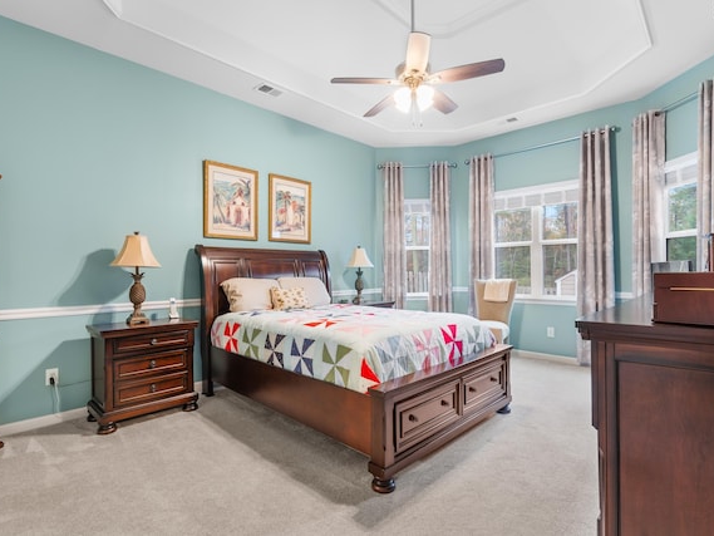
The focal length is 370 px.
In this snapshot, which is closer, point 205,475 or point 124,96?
point 205,475

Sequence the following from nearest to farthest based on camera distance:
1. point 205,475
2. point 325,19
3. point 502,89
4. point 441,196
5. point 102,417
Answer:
1. point 205,475
2. point 102,417
3. point 325,19
4. point 502,89
5. point 441,196

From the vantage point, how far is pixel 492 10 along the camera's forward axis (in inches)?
125

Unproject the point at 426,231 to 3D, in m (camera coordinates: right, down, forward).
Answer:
(1.09, -0.58, 6.00)

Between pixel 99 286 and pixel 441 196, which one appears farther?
pixel 441 196

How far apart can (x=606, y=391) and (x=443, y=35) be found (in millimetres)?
3481

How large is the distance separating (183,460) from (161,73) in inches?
134

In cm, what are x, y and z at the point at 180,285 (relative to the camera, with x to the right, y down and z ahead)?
(-177, 18, 368)

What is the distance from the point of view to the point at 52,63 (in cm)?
292

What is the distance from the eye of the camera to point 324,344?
7.95 ft

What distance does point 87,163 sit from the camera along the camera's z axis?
10.1 feet

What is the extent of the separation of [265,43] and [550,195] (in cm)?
398

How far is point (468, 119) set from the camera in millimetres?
5192

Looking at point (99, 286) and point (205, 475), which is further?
point (99, 286)

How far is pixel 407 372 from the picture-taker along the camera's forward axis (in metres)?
2.36

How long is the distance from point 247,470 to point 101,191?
8.58ft

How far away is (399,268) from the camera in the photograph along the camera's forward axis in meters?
5.75

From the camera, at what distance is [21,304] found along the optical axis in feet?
9.11

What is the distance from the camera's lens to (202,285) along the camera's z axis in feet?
12.1

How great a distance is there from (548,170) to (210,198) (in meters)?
4.30

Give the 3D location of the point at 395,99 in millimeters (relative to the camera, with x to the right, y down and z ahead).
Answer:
(299, -1308, 2919)

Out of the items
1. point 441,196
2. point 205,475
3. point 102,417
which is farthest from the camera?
point 441,196

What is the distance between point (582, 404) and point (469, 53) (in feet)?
11.4
